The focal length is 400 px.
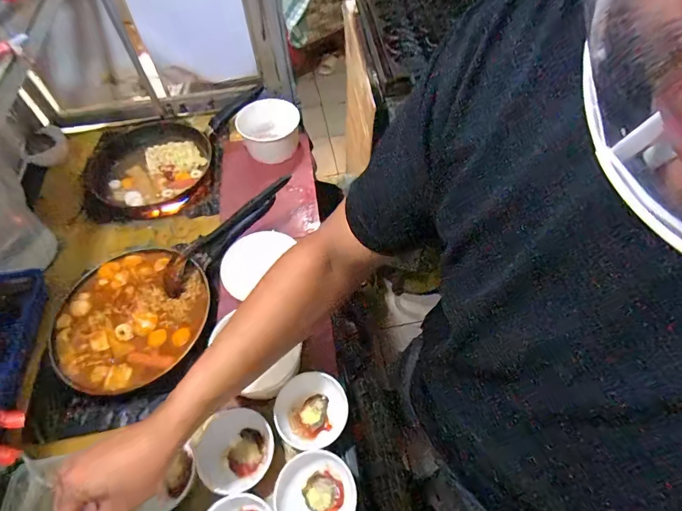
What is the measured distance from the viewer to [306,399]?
551 millimetres

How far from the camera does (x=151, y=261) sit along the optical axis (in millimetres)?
660

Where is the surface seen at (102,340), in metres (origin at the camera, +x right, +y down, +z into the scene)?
(-0.353, 0.126, 0.588)

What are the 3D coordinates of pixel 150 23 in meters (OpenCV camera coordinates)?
(-0.497, -0.604, 1.035)

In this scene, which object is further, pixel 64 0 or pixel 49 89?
pixel 49 89

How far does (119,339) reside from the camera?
585 millimetres

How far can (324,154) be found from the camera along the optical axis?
2106 mm

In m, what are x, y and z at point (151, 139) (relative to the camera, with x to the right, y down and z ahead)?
(-0.405, -0.248, 0.848)

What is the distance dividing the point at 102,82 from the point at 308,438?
2.706 feet

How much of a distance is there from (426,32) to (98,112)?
2.772ft

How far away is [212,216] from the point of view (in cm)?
74.7

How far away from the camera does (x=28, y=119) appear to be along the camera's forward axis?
2.733ft

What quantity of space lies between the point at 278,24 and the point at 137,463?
877 mm

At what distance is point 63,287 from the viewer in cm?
70.9

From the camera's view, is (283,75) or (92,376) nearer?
(92,376)

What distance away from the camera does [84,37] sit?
74.7 centimetres

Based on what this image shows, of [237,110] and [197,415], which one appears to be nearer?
[197,415]

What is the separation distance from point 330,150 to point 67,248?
1545 millimetres

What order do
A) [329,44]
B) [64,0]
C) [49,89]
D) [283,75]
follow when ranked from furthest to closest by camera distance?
[329,44]
[283,75]
[49,89]
[64,0]

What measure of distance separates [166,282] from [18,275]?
266 mm

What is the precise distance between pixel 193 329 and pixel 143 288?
11.9cm

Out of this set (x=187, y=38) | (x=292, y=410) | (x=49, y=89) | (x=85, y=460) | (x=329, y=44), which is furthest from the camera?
(x=329, y=44)

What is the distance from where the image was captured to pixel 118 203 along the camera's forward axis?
78.4cm
